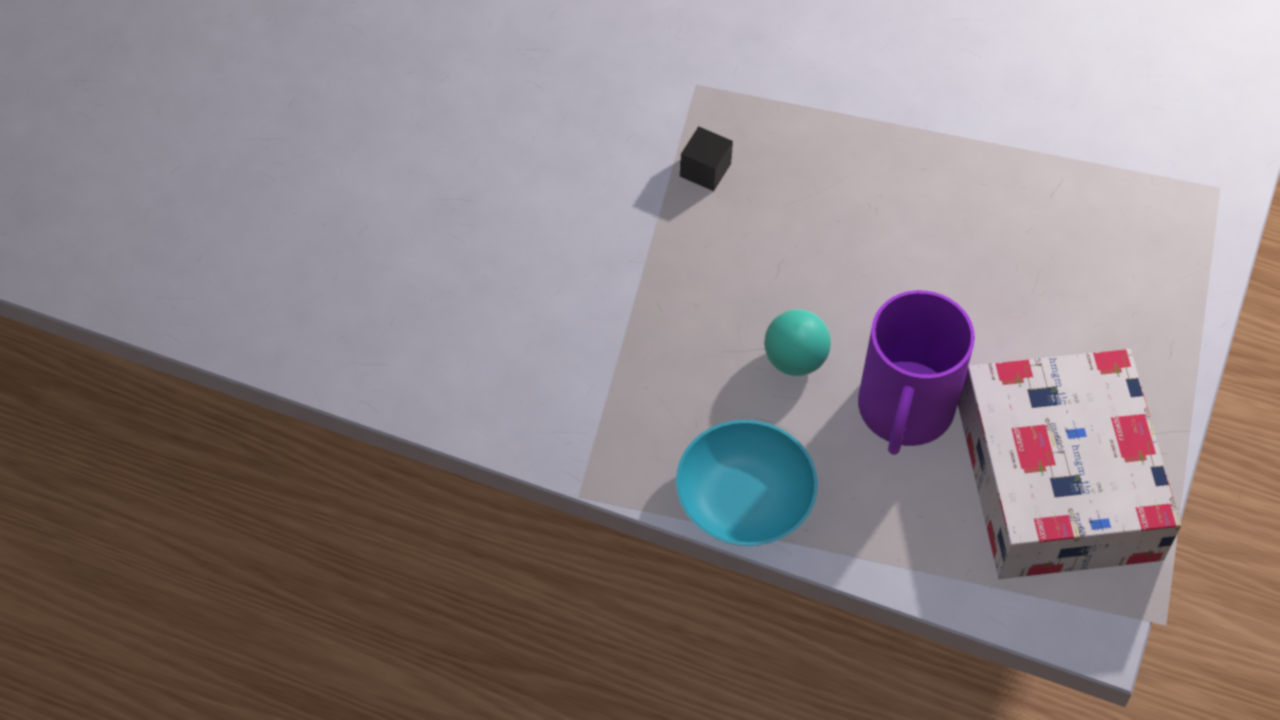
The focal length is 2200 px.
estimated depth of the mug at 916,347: 6.1 feet.
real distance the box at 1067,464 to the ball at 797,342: 0.8 feet.
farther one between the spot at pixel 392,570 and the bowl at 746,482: The spot at pixel 392,570.
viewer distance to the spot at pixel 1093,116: 6.7 feet.
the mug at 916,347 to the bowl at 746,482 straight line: 0.6 feet.
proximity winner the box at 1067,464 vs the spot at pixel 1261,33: The box at 1067,464.
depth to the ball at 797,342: 6.0 feet.
